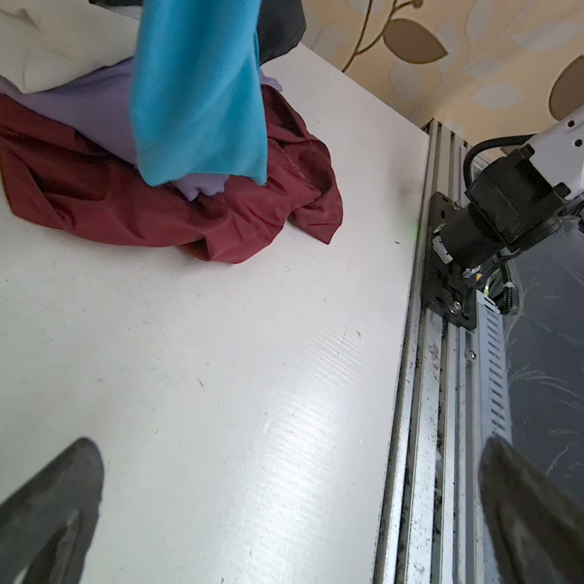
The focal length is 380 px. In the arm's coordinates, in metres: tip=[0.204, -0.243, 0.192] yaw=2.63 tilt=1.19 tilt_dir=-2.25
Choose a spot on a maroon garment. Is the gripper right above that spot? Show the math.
Maroon garment: at (72, 188)
Spot straight below the gripper: (164, 531)
Offset right in the image ~ -0.115 m
Offset up in the image ~ 0.204 m
Image right, in the arm's axes = (cos(yaw), sin(yaw)) = (cos(2.63), sin(2.63)) = (-0.872, 0.490)
Image up, in the arm's axes = (-sin(yaw), cos(yaw)) = (-0.490, -0.872)
Move = offset right * image right + offset up * image up = -0.115 * (-0.872, 0.490) + 0.204 * (-0.490, -0.872) = (0.000, -0.234) m
New position = tip + move = (0.204, -0.243) + (0.000, -0.234) = (0.204, -0.477) m
Distance to move = sqrt(0.000**2 + (-0.234)**2) = 0.234 m
Lined up (within 0.02 m)? 0.234 >= 0.02, so no
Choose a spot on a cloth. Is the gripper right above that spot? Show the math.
Cloth: at (87, 105)
Spot straight below the gripper: (164, 531)
Offset right in the image ~ -0.119 m
Offset up in the image ~ 0.246 m
Image right, in the arm's axes = (cos(yaw), sin(yaw)) = (cos(2.63), sin(2.63)) = (-0.872, 0.490)
Image up, in the arm's axes = (-sin(yaw), cos(yaw)) = (-0.490, -0.872)
Move = offset right * image right + offset up * image up = -0.119 * (-0.872, 0.490) + 0.246 * (-0.490, -0.872) = (-0.017, -0.273) m
New position = tip + move = (0.204, -0.243) + (-0.017, -0.273) = (0.187, -0.516) m
Distance to move = sqrt((-0.017)**2 + (-0.273)**2) = 0.274 m
Lined up (within 0.02 m)? 0.274 >= 0.02, so no
